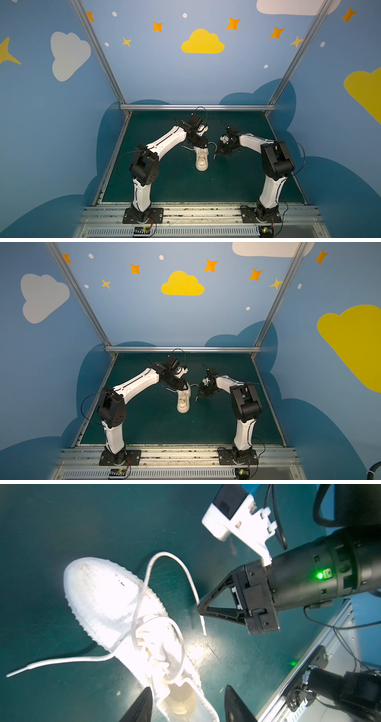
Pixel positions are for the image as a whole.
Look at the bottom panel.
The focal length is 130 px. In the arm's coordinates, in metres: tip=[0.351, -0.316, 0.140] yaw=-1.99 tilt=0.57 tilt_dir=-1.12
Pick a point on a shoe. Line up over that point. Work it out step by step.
Shoe: pixel (107, 595)
Spot straight below the gripper: (163, 653)
Gap right in the image ≈ -0.060 m
Gap up in the image ≈ 0.066 m
Image right, in the arm's axes = (cos(yaw), sin(yaw)) = (cos(-1.99), sin(-1.99)) = (-0.407, -0.913)
Image up, in the arm's axes = (-sin(yaw), cos(yaw)) = (0.913, -0.407)
Move = gap right · image right + gap up · image up = -0.060 · (-0.407, -0.913) + 0.066 · (0.913, -0.407) = (0.085, 0.028) m
Target = tip + move = (0.351, -0.316) + (0.085, 0.028) = (0.436, -0.288) m
Distance to move = √(0.085² + 0.028²) = 0.089 m
Already lined up (within 0.02 m)? 0.089 ≥ 0.02, so no
